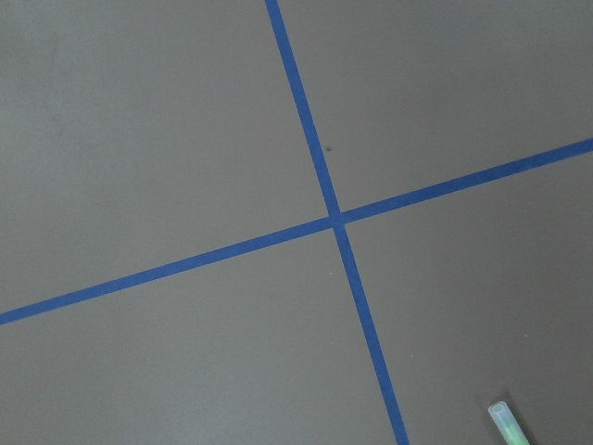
The distance from the camera to the surface at <119, 132> is fifteen inches.
Along the camera's viewing axis, the surface at <25, 351> is sixteen inches out.
The direct distance between the surface at <153, 54> and the surface at <119, 132> works out to three inches.
The estimated depth of the surface at <285, 389> from the camera is fifteen inches.
Relative to the camera, the surface at <50, 413> sits at a depth of sixteen inches.
The depth of the surface at <146, 46> is fifteen inches.
The depth of the surface at <163, 42> is fifteen inches.
The estimated distance from the surface at <146, 46> to the surface at <50, 413> is fourteen inches.
